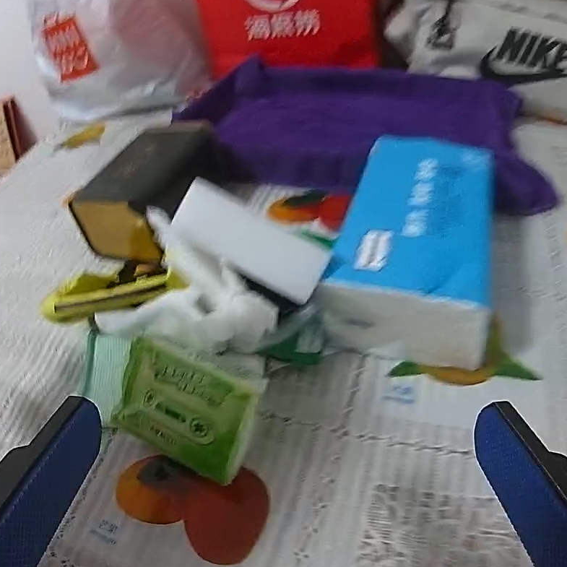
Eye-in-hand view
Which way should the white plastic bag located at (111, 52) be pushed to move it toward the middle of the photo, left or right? Right
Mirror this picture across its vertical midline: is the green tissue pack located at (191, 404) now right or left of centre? Right
